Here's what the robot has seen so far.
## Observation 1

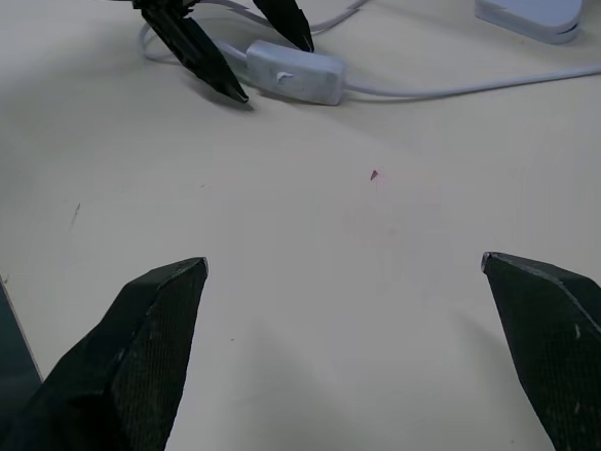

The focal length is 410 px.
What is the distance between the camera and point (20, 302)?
18.5 cm
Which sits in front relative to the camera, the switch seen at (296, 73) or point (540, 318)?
Point (540, 318)
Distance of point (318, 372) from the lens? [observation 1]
14.8 cm
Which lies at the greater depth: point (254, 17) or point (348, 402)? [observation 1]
Point (254, 17)
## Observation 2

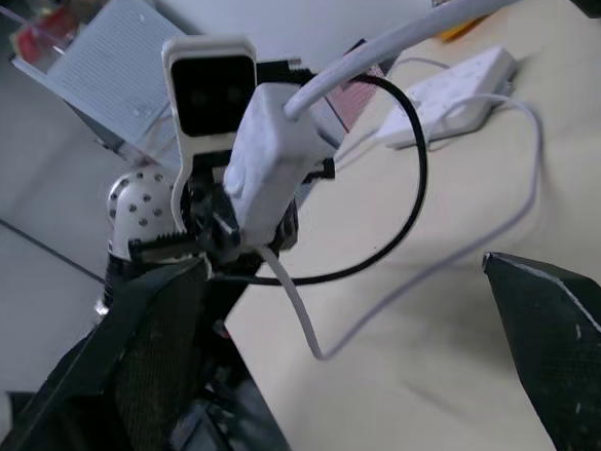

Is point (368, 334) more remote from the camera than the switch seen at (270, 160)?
Yes
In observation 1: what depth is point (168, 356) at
7.5 cm
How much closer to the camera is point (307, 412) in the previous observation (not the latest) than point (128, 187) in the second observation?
17.3 cm
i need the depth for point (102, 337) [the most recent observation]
6.2 cm
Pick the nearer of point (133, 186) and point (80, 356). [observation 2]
Point (80, 356)
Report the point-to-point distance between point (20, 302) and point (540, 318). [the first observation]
20.7 cm
